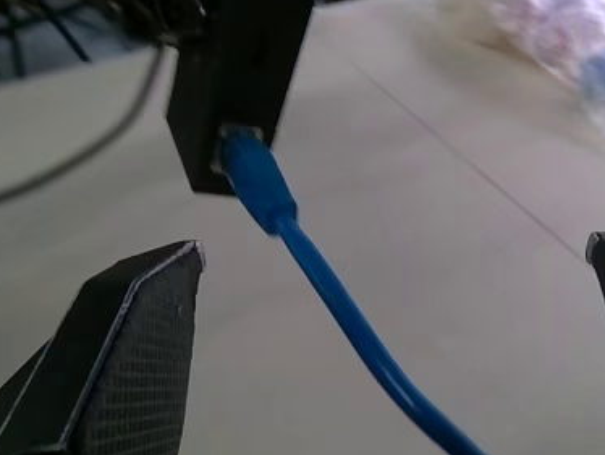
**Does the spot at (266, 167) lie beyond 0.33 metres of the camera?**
no

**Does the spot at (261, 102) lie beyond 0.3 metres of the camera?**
no

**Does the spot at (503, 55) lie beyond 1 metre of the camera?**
no

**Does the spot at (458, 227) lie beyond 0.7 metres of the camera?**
no

